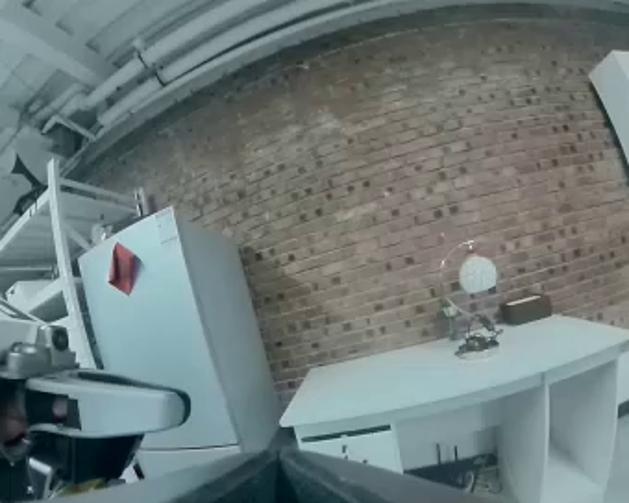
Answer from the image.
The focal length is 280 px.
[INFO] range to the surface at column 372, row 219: 1.37 meters
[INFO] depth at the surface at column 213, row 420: 0.77 meters
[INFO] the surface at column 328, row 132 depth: 1.44 meters
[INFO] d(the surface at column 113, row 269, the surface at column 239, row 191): 0.80 meters
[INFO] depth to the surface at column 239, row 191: 1.49 meters
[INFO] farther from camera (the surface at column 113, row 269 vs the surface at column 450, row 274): The surface at column 450, row 274
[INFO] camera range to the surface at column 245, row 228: 1.46 meters
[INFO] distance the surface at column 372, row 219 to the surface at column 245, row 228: 0.65 meters
